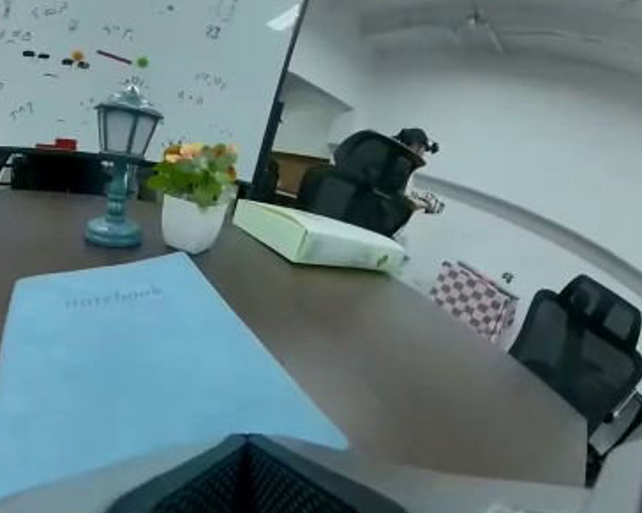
the spot at pixel <339, 90> further than 200 centimeters from cam
Return a boolean.
Answer:
True
The spot at pixel <240, 364> and the spot at pixel <216, 138>: which of them is farther from the lens?
Answer:
The spot at pixel <216, 138>.
What's the depth of the spot at pixel <403, 459> in this frame? Use cm.
Answer:
13.5 centimeters.
depth of the spot at pixel <434, 122>
Use cm.
Answer:
307.1 centimeters.
